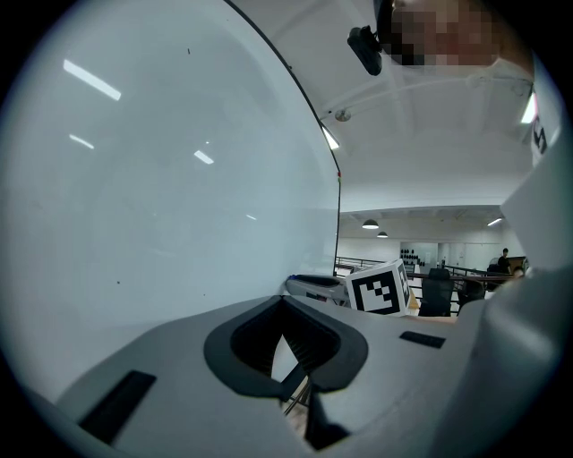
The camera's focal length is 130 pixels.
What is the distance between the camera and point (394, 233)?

around 609.5 centimetres

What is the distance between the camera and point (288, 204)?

around 25.1 centimetres

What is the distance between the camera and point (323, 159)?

around 43.9 centimetres

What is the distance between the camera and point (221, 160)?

around 12.9 centimetres

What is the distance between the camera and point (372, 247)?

around 630.0 centimetres

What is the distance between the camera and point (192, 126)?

around 9.5 centimetres

